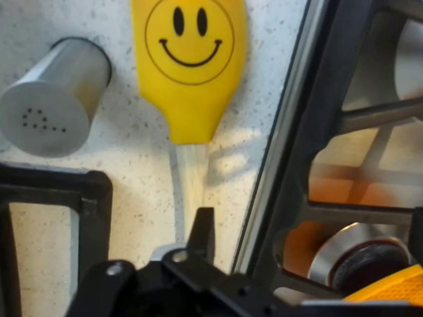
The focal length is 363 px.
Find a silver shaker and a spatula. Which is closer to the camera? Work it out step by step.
Silver shaker: pixel (53, 99), depth: about 13.6 cm
Spatula: pixel (192, 74), depth: about 20.6 cm
Comparison: 13.6 < 20.6
Closer to the camera: silver shaker
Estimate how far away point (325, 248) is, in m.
0.34
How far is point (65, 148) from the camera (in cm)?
14.6
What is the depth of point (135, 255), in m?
0.28
